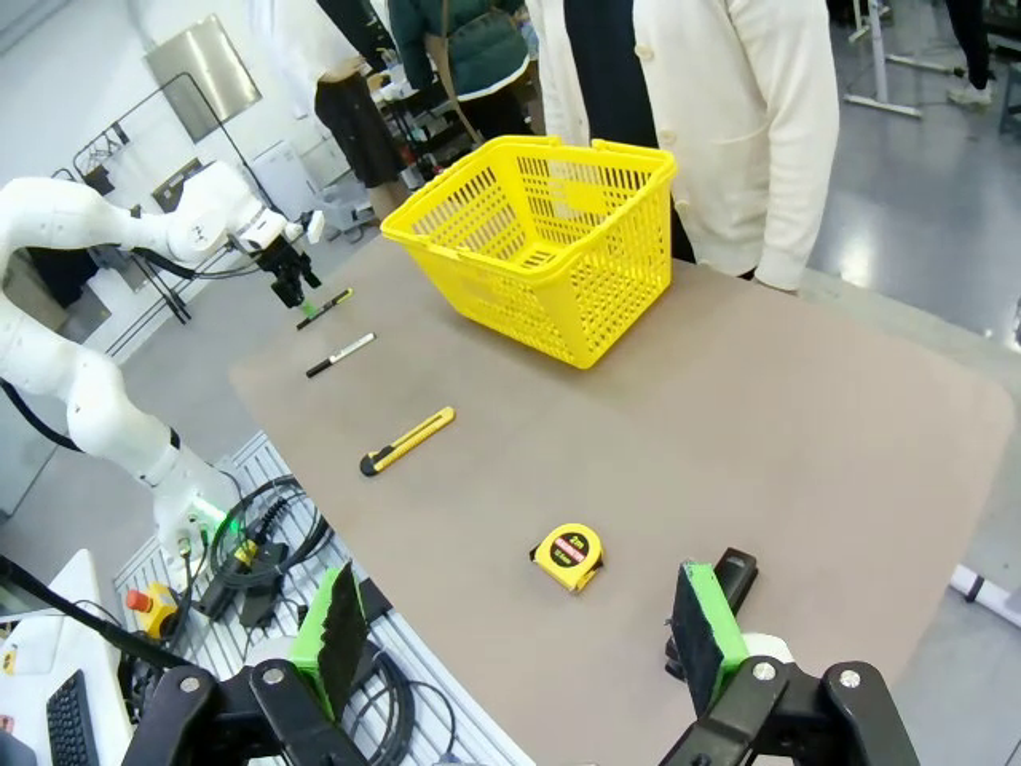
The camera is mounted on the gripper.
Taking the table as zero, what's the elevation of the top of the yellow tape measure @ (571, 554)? Roughly 0.026 meters.
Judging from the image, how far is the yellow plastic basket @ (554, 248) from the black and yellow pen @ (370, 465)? Roughly 0.448 meters.
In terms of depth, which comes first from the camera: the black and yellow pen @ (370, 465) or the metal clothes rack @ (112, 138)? The black and yellow pen.
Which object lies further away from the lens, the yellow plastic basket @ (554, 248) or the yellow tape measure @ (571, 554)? The yellow plastic basket.
